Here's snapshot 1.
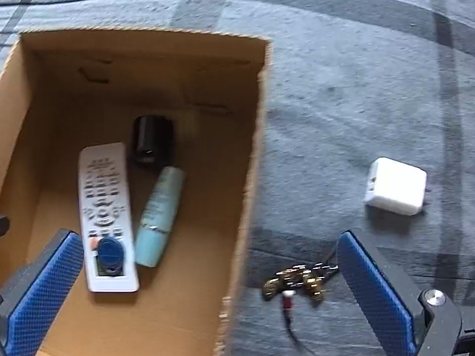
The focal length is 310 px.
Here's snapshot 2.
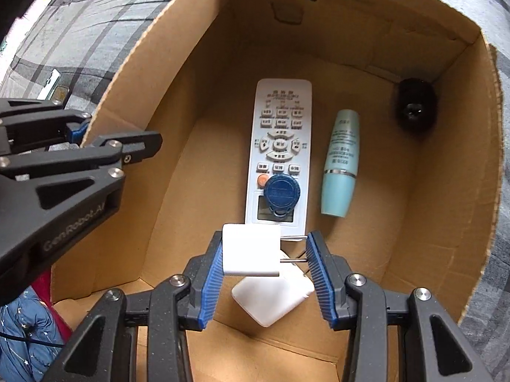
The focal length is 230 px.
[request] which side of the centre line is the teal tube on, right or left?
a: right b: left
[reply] a
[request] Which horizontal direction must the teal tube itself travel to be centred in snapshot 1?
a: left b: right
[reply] b
